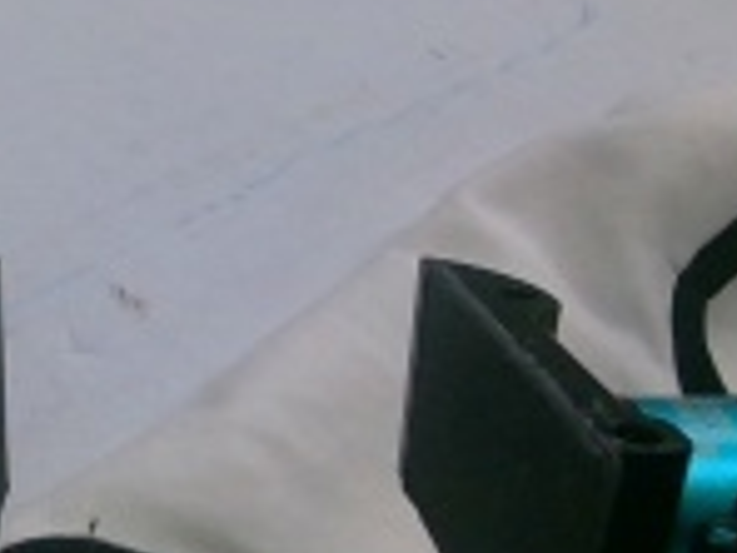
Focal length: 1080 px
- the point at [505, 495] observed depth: 9.6cm
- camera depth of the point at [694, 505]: 8.7cm
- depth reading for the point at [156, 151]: 22.3cm
